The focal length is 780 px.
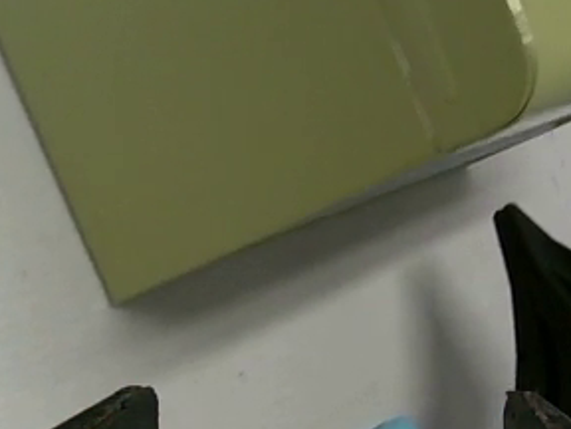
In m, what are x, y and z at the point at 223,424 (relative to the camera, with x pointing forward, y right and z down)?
(0.336, -0.027, 0.091)

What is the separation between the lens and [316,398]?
37.2 cm

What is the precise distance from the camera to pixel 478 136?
0.607ft

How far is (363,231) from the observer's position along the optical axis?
16.88 inches

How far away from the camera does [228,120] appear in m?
0.244

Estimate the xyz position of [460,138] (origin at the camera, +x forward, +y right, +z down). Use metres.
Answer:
(0.188, 0.042, -0.018)

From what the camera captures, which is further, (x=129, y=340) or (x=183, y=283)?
(x=183, y=283)

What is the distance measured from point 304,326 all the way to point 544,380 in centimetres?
11.7

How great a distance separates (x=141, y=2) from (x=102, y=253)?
0.103 meters

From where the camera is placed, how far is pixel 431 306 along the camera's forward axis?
44.5cm

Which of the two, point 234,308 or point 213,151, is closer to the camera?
point 213,151

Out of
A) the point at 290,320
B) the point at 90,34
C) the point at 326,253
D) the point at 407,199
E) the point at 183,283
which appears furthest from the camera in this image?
the point at 407,199

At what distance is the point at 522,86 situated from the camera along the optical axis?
0.173 meters

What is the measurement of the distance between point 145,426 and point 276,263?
0.242m

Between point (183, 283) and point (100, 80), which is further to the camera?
point (183, 283)

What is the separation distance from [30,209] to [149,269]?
0.056 metres

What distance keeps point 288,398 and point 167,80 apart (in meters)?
0.169

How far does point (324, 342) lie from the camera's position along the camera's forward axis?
0.386 meters

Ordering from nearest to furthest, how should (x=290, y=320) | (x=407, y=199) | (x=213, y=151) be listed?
1. (x=213, y=151)
2. (x=290, y=320)
3. (x=407, y=199)

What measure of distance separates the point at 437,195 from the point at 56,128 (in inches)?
9.70

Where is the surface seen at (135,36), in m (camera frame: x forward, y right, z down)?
(0.264, -0.047, -0.056)

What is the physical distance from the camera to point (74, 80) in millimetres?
295

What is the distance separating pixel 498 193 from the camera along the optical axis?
52.2 cm
